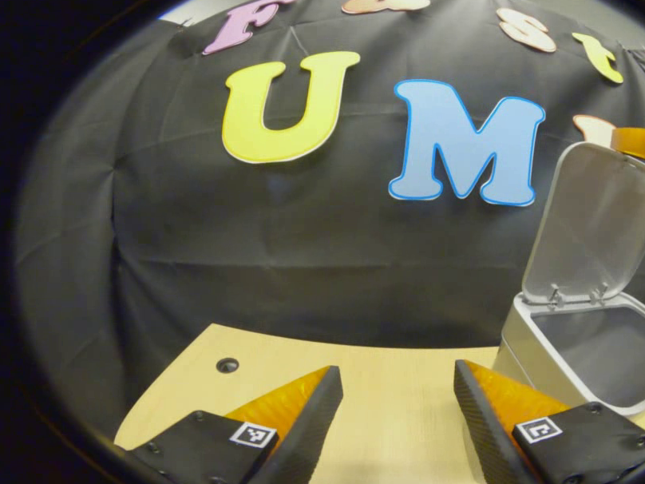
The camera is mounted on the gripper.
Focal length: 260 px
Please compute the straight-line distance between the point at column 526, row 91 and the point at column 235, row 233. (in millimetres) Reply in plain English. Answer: Around 873 millimetres, point to point.
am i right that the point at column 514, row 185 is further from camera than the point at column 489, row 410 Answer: Yep.
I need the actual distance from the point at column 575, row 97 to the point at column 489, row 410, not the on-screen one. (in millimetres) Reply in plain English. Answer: Close to 889 millimetres.
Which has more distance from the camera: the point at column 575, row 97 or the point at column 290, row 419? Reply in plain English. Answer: The point at column 575, row 97 is deeper.
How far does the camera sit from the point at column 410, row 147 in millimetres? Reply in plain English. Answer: 501 millimetres, roughly.
